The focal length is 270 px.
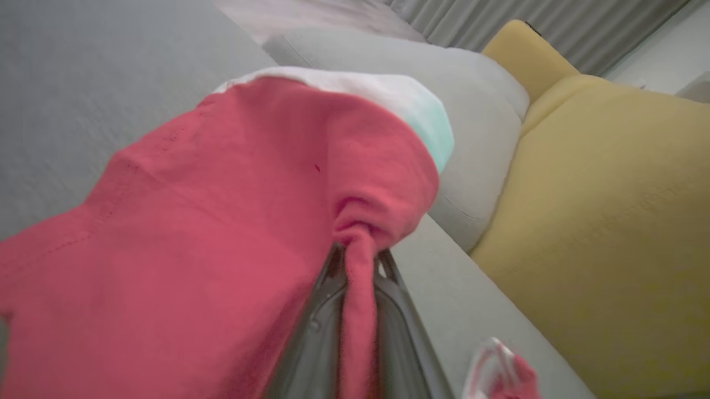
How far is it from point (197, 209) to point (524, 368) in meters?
0.217

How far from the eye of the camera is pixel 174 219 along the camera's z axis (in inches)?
4.38

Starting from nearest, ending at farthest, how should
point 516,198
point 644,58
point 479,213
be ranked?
point 479,213 < point 516,198 < point 644,58

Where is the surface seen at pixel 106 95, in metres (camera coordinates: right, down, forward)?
(-0.171, -0.087, 0.180)

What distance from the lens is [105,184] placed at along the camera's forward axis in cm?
12.1

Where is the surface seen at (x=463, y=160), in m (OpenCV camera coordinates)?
(0.213, -0.120, 0.536)

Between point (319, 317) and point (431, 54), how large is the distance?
1.094 metres

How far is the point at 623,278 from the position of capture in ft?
1.057

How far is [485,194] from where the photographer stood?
0.527 metres

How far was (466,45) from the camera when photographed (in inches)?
118.72

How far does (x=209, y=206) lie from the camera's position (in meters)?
0.115

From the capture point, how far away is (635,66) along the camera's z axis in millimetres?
1896

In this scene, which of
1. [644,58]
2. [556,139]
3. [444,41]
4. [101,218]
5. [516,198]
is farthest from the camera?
[444,41]

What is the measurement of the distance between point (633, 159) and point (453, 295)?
32.6 cm

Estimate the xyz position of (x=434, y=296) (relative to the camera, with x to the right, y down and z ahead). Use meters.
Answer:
(0.069, 0.065, 0.237)

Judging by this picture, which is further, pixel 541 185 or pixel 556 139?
pixel 556 139

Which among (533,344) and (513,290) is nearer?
(533,344)

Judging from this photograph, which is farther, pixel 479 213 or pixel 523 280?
pixel 479 213

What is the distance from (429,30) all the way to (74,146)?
12.517 feet

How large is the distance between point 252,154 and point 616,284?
43.8 cm

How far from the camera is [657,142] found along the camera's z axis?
337mm

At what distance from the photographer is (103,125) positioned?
16.7cm

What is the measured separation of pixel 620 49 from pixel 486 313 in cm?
357.9
